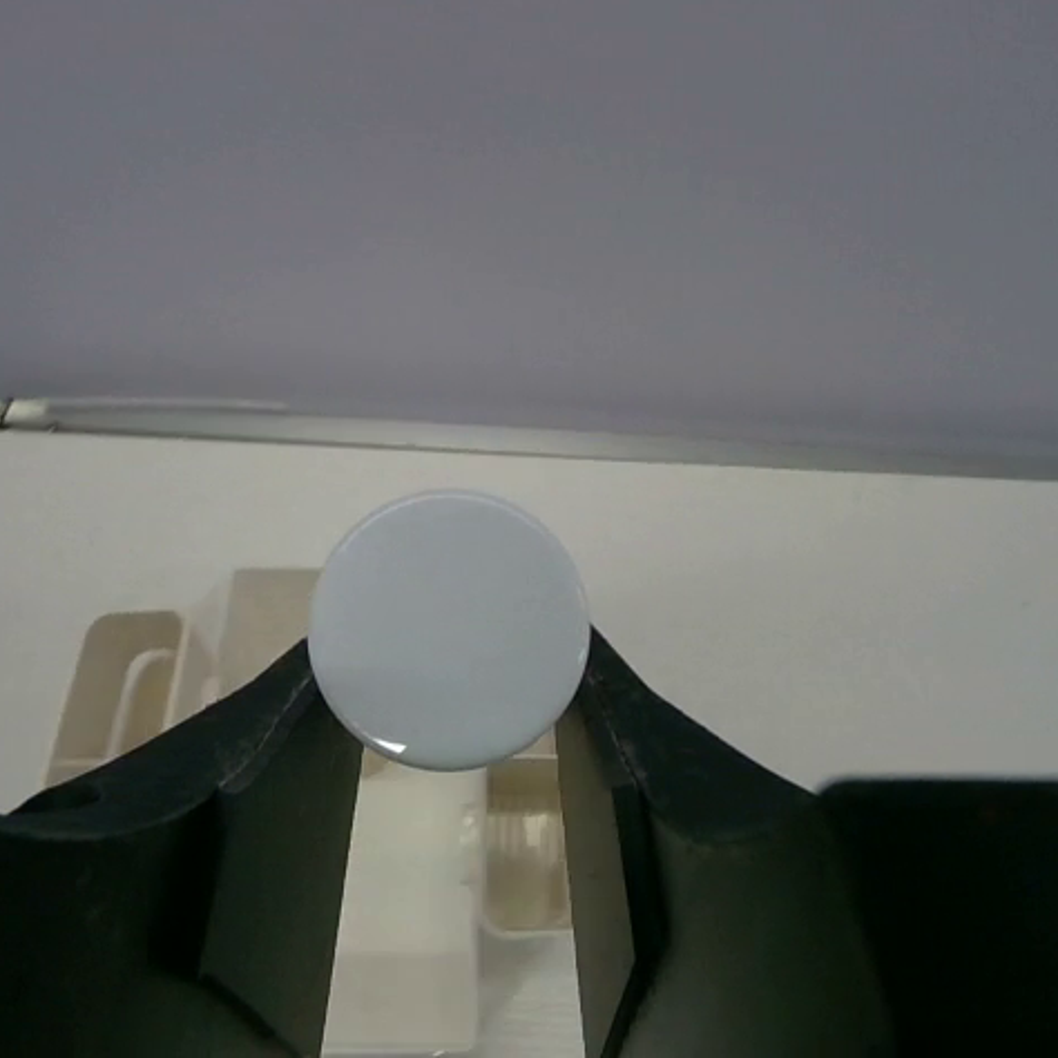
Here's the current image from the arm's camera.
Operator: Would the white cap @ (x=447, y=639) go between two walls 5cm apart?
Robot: Yes
